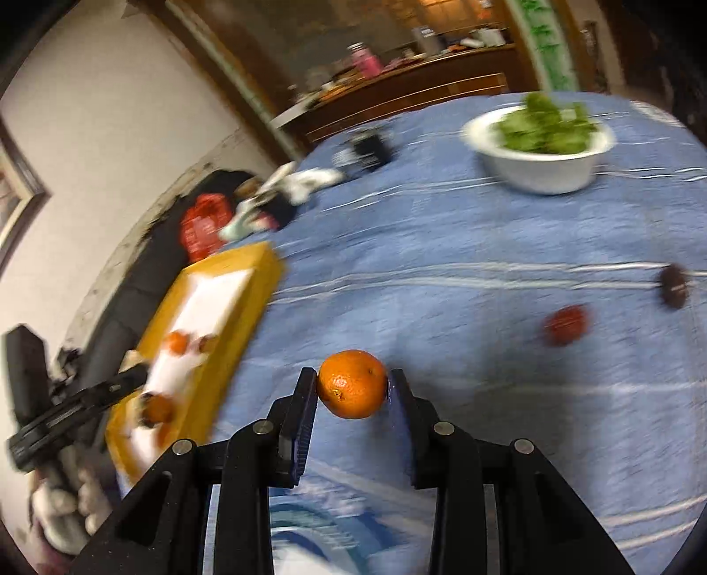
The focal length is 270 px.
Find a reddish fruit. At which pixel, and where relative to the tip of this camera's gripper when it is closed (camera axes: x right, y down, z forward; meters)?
[567, 324], offset (0.114, -0.026, -0.019)

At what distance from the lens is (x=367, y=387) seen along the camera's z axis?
0.376 ft

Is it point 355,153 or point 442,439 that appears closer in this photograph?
point 442,439

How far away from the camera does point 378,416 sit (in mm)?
153

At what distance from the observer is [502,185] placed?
0.211 m

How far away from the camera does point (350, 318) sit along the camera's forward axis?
0.208m

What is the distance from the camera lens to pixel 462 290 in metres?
0.173

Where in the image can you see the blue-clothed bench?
(442, 248)

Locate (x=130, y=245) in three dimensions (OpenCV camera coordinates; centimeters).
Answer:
(-113.7, -31.0, 103.8)

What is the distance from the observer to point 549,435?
0.095 metres

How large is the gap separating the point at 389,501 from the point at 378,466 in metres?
0.023

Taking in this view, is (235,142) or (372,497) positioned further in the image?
(235,142)

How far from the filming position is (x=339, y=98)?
923 mm

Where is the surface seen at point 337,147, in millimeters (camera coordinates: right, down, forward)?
(-26, -343, 522)

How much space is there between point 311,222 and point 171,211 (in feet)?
4.056

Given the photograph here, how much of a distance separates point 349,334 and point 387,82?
42.74 inches

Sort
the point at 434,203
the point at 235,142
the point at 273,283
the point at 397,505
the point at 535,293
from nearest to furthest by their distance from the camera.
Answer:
the point at 397,505 → the point at 535,293 → the point at 434,203 → the point at 273,283 → the point at 235,142

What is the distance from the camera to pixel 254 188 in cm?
35.9

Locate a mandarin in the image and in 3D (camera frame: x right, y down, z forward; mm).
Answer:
(352,384), at (1, 34, 115)

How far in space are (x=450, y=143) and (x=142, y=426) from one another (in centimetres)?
56.4
